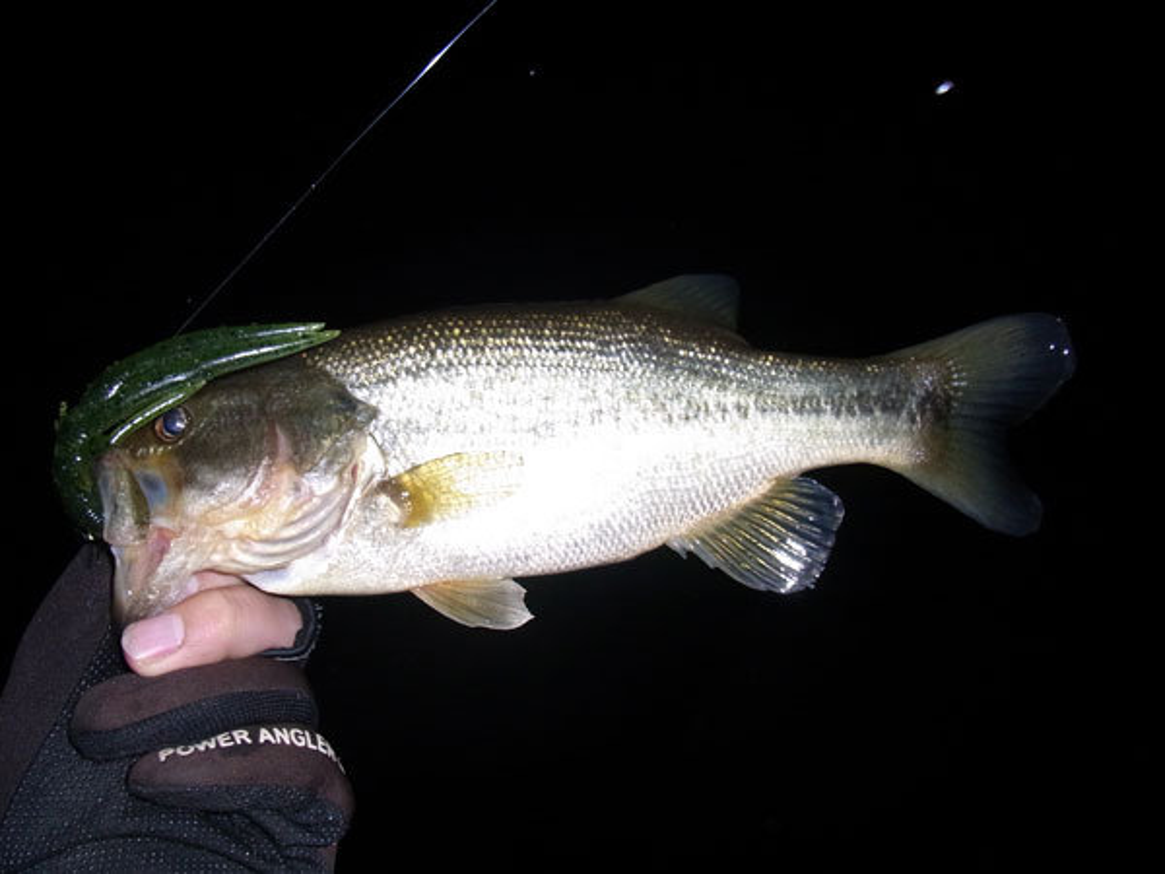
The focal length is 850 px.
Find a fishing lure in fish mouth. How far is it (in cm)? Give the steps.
Pixel: (156, 397)
Opposite edges: (53, 469), (321, 323)
Size in the image = √((321 - 53)² + (469 - 323)²) = 305 px
Real size ≈ 9.7 cm
Depth = focal length · real size / size in the image = 850 · 9.7 / 305 = 27.0 cm
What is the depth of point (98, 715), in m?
0.27
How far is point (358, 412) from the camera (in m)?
0.28
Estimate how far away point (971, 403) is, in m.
0.32
